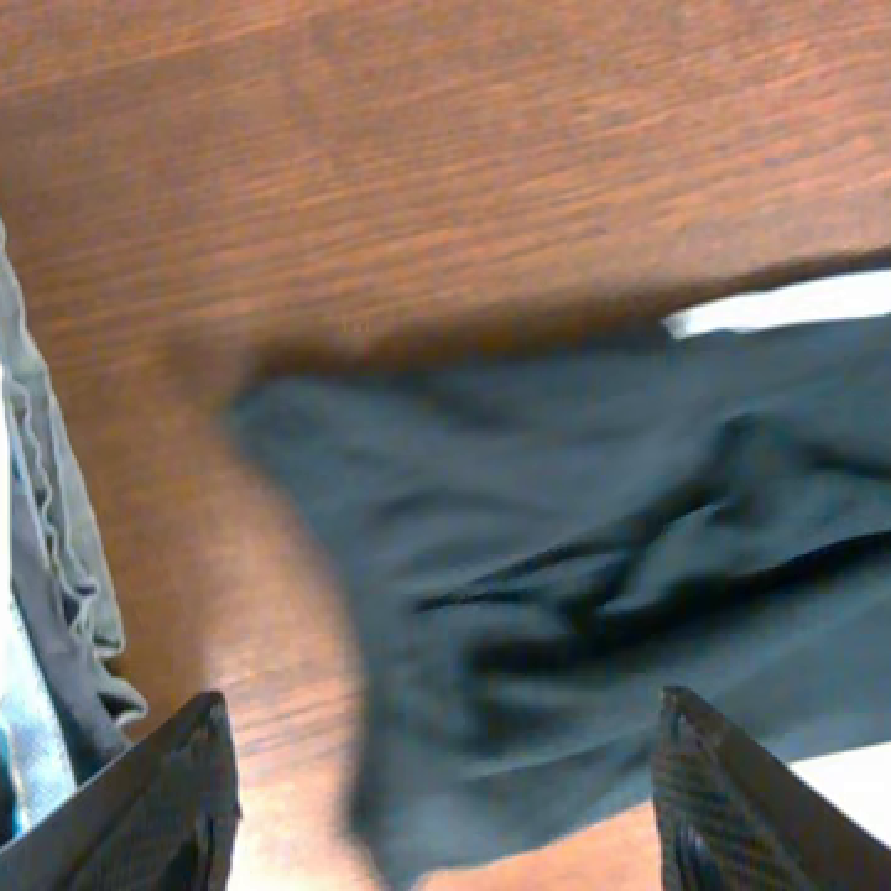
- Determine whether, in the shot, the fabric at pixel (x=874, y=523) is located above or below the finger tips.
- above
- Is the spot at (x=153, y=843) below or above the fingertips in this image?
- below
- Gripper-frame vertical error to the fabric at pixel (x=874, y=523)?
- 9.7 centimeters down
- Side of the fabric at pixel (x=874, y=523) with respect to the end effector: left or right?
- right
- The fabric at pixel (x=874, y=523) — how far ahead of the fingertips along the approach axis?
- 20.5 centimeters
